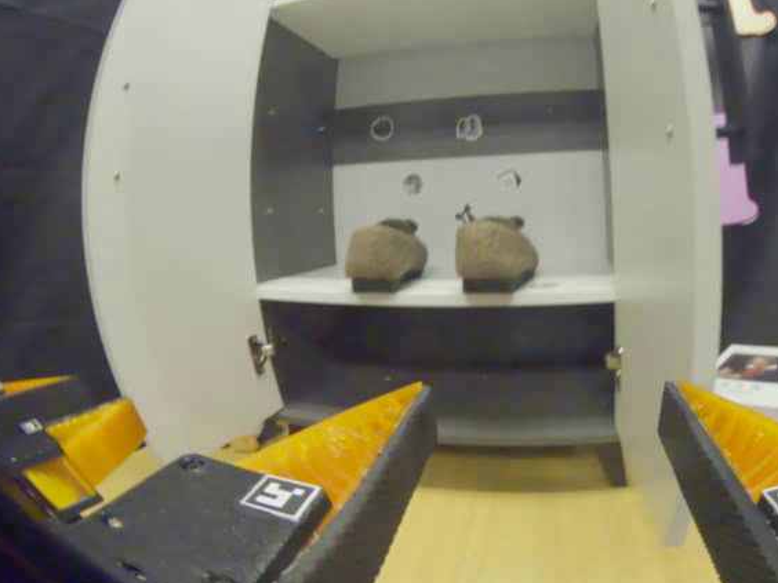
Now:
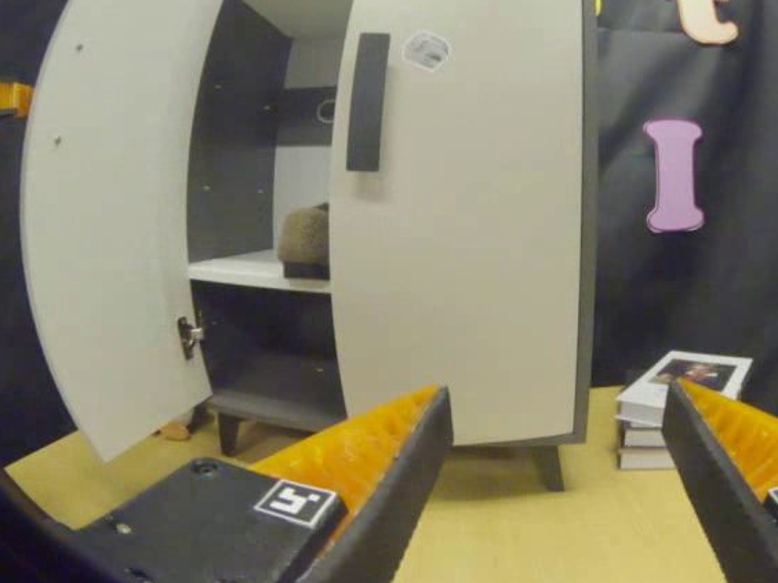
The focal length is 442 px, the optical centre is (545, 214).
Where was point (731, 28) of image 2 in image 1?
[769, 17]
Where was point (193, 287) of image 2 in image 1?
[262, 306]
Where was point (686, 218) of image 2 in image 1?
[741, 211]
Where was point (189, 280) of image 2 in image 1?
[258, 300]
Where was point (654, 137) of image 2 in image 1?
hidden
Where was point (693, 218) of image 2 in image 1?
[748, 210]
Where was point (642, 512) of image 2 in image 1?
hidden
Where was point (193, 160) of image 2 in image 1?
[254, 184]
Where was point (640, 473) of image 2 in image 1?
hidden
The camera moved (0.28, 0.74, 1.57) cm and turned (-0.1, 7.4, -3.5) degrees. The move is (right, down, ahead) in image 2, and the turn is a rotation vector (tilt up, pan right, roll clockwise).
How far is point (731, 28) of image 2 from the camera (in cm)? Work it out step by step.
Match in image 1: (769, 17)
Lens distortion: too large to triangulate
Estimated depth ~ 105.2 cm
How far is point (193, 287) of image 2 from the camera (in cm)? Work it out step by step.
Match in image 1: (262, 306)
Lens distortion: too large to triangulate
Estimated depth ~ 42.1 cm
